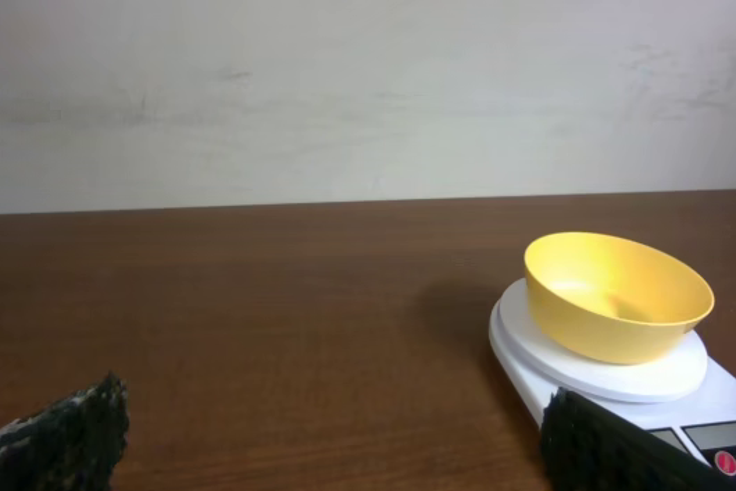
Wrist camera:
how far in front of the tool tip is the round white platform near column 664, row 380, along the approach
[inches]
Approx. 6.2in

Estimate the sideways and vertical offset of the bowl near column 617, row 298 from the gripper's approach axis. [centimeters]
Right 22.2cm and down 12.0cm

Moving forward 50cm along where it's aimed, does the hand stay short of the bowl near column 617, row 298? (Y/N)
N

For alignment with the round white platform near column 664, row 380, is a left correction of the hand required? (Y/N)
N

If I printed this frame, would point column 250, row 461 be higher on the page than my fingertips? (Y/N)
N

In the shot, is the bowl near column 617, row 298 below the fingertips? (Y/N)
N

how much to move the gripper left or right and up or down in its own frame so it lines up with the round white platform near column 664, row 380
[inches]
Right 8.4in and down 5.3in

